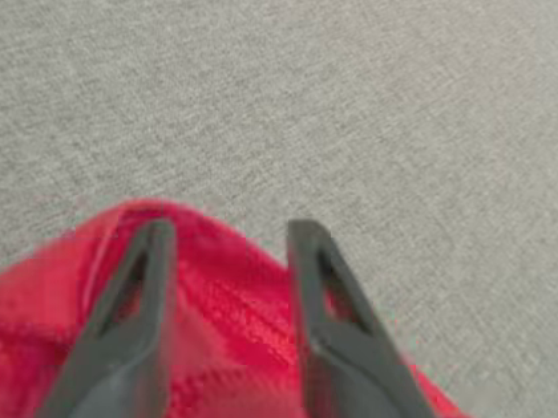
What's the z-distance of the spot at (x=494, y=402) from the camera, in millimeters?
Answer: around 174 mm
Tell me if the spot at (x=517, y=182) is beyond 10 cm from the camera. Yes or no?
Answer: yes
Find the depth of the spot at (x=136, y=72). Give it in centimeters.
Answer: around 16.0 cm
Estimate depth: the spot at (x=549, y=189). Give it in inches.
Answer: around 9.7 in
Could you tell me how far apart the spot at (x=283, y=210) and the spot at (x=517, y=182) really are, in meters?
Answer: around 0.110 m
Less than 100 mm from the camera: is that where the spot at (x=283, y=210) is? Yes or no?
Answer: no
